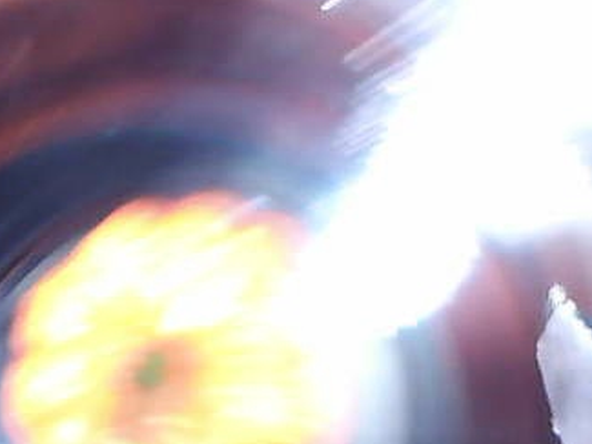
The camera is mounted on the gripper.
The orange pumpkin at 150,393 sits 2 inches from the gripper's fingertips.
